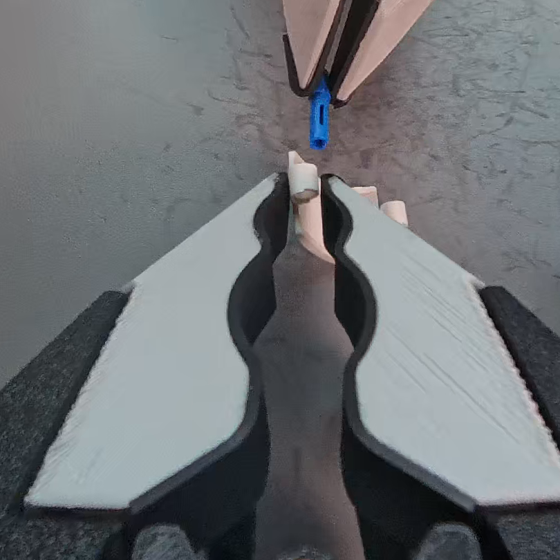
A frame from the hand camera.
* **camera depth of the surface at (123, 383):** 81 mm
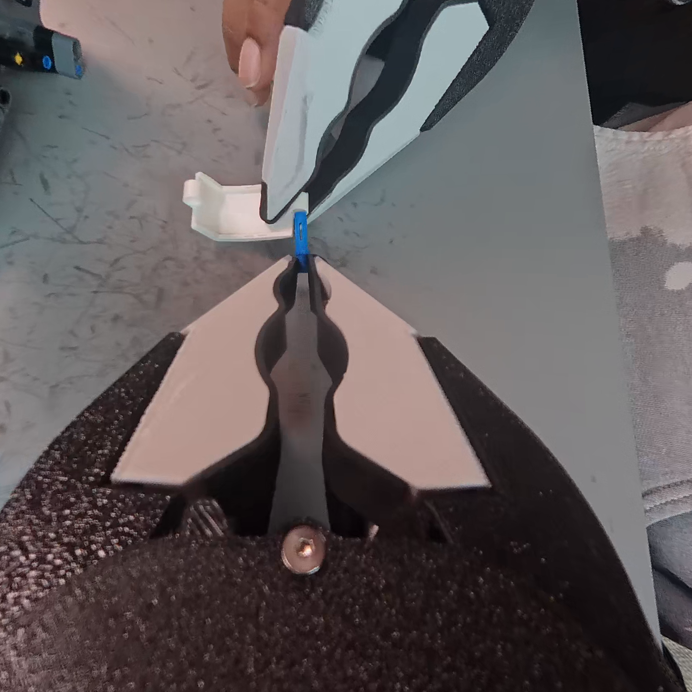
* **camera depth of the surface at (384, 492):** 72 mm
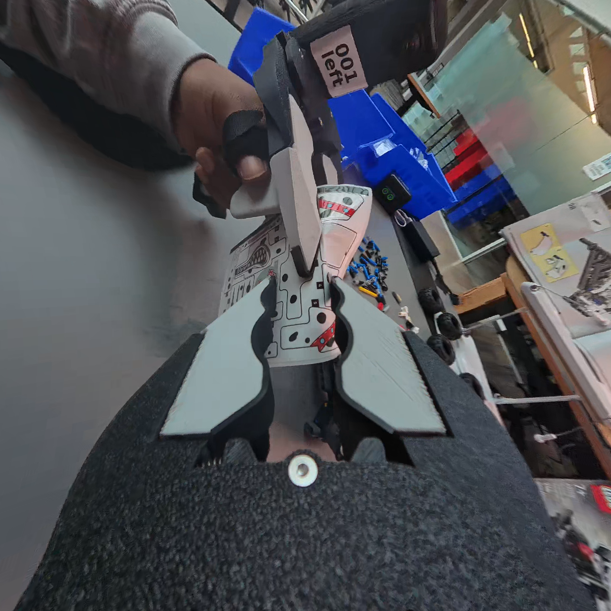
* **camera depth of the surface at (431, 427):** 64 mm
